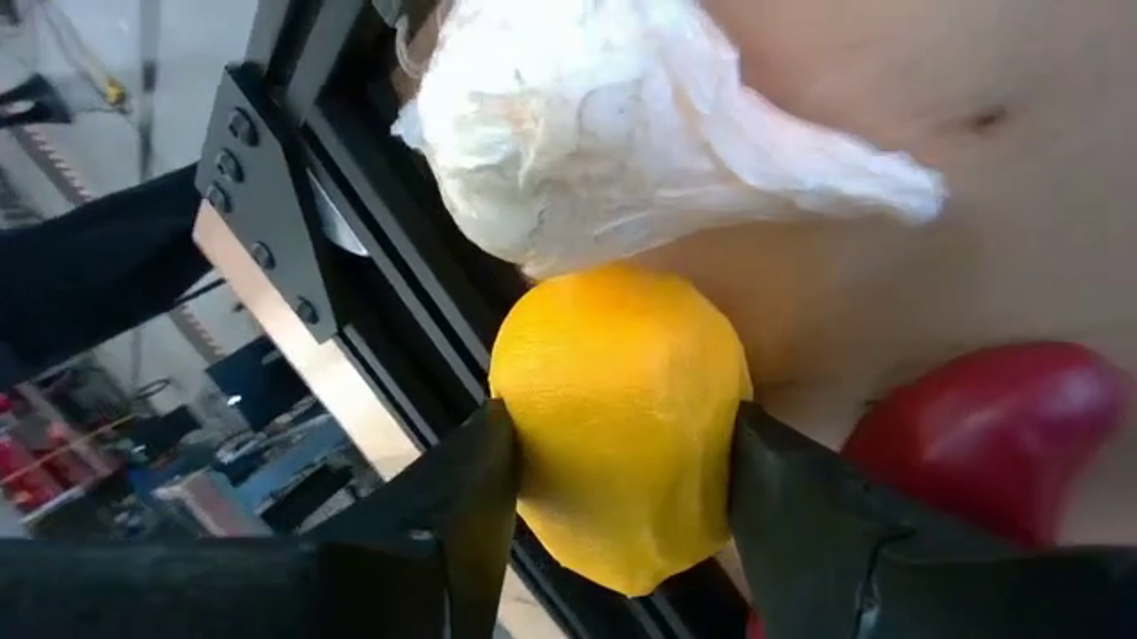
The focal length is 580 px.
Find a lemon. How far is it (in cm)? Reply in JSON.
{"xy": [619, 426], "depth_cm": 9.0}
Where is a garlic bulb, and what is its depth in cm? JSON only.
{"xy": [587, 123], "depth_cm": 6.5}
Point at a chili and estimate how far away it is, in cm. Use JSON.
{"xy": [986, 435], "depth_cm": 7.3}
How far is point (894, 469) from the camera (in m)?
0.079
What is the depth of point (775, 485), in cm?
8.1
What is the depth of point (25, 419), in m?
3.583
